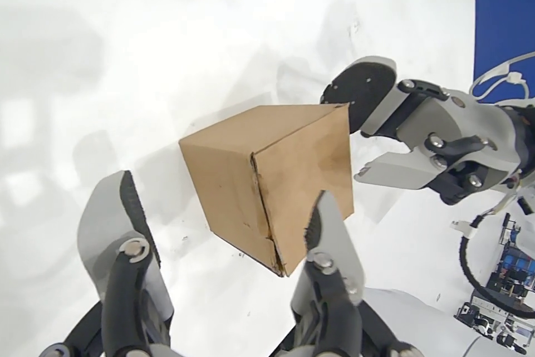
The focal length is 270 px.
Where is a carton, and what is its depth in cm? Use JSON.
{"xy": [268, 173], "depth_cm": 13.8}
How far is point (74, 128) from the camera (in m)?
0.149
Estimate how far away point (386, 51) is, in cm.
31.5
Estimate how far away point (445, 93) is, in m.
0.176
